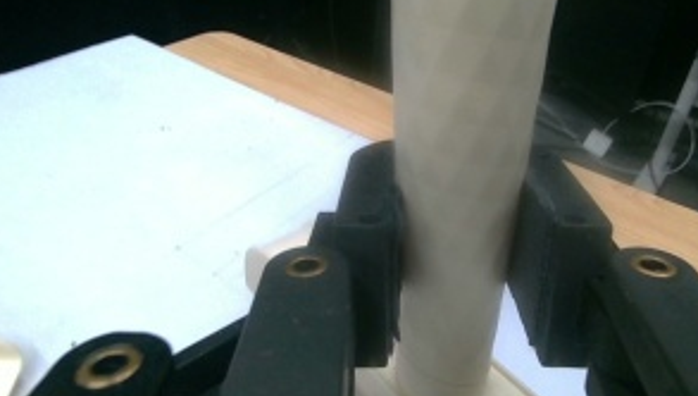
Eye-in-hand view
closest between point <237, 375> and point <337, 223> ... point <237, 375>
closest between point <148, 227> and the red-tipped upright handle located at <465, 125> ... red-tipped upright handle located at <465, 125>
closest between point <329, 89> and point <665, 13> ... point <329, 89>
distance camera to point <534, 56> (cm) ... 6.8
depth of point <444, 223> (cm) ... 8.3
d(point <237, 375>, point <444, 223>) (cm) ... 4.0
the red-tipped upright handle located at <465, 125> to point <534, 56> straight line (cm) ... 1.3
